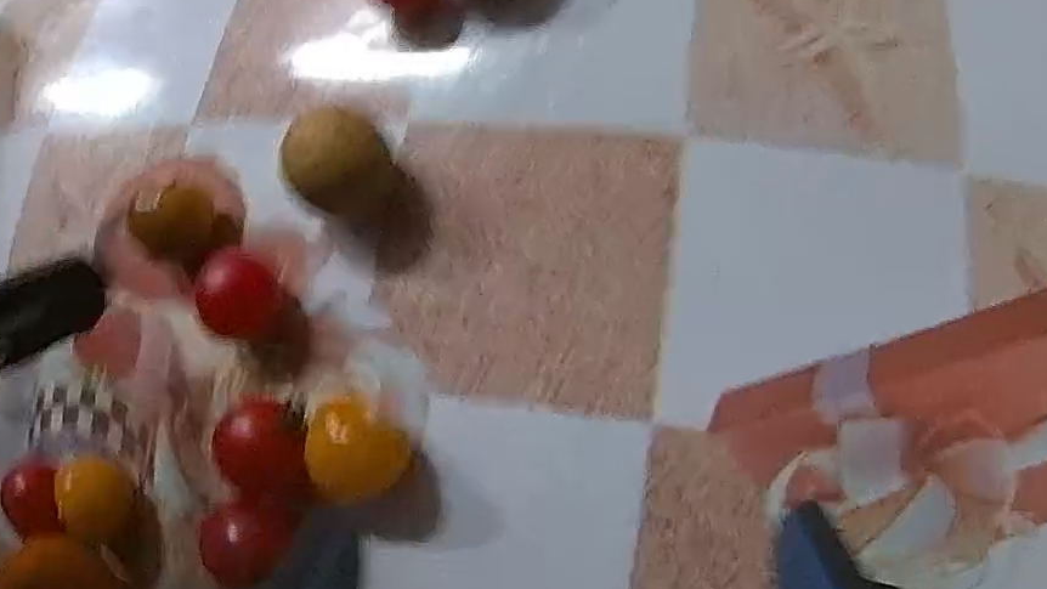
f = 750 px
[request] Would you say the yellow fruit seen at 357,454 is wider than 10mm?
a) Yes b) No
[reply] a) Yes
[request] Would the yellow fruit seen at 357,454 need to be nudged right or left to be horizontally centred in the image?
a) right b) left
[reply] a) right
